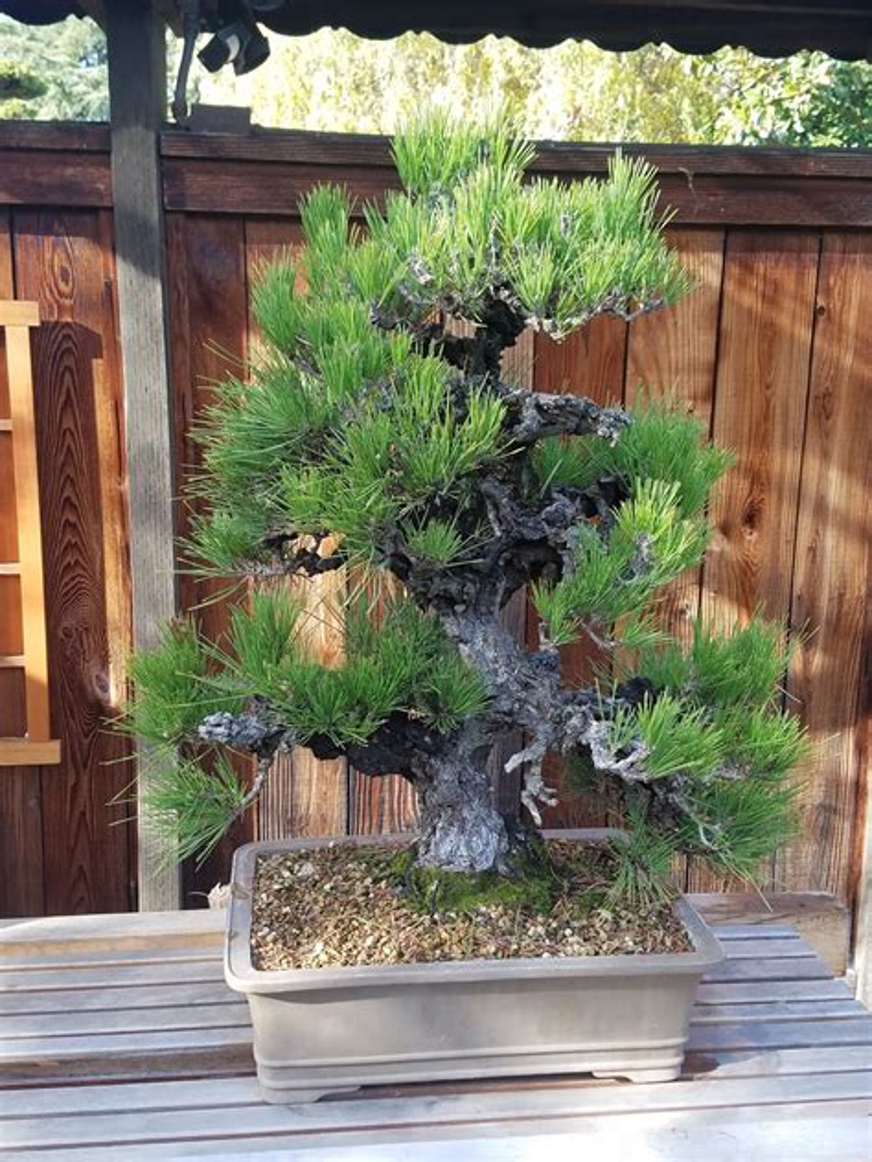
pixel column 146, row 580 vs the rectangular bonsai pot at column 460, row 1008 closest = rectangular bonsai pot at column 460, row 1008
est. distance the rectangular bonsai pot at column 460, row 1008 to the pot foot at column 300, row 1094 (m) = 0.2
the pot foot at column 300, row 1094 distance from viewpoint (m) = 1.8
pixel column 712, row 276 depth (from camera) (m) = 2.5
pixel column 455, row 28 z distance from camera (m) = 2.6
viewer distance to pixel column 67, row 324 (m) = 2.4
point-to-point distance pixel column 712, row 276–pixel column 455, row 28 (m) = 0.6
